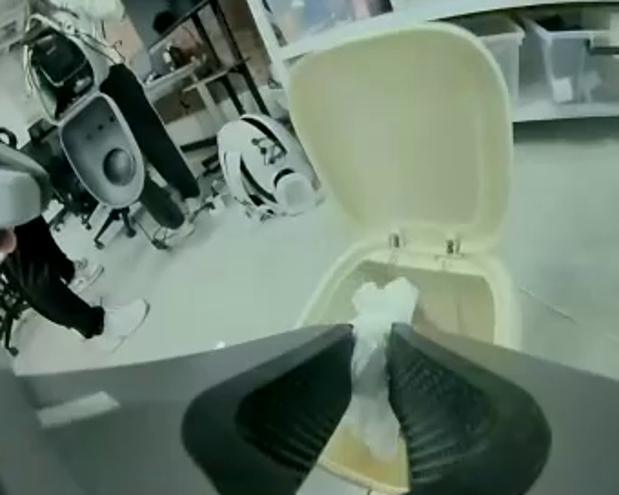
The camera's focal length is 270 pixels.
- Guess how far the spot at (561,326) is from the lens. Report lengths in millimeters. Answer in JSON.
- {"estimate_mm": 457}
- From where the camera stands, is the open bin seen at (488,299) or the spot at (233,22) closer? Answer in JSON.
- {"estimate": "open bin seen at (488,299)"}
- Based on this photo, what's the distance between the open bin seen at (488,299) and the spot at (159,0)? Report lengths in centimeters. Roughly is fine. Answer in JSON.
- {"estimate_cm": 212}
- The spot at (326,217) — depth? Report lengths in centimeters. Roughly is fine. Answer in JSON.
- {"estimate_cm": 110}
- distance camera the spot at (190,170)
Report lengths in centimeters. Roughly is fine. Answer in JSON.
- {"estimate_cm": 158}
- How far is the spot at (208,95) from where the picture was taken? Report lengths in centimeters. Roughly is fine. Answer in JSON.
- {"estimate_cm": 214}
